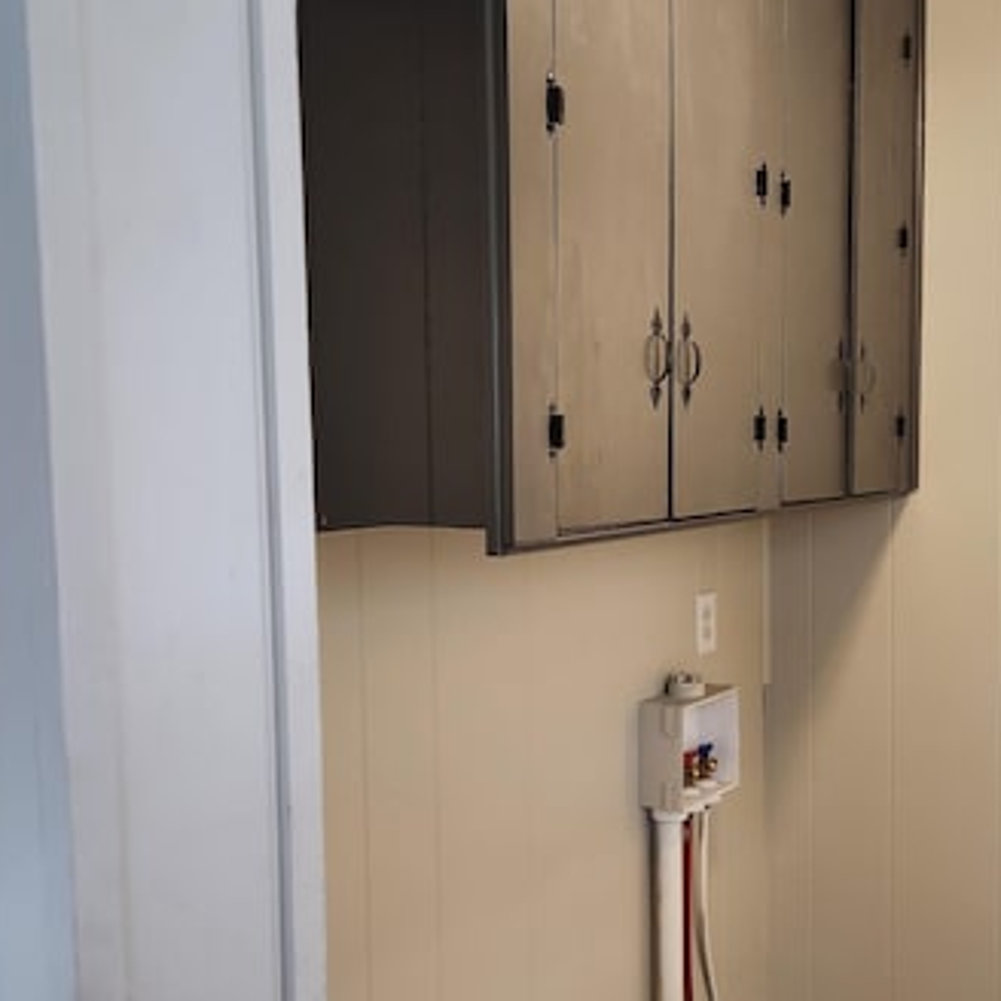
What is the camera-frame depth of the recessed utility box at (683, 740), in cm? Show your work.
Edges: (681, 697), (681, 812)
Actual size across the view ~ 21.4 cm
Apparent size = 812 - 697 = 115 px
Focal length ~ 1270 px
Distance from the camera = focal length * actual size / apparent size = 1270 * 21.4 / 115 = 236.3 cm
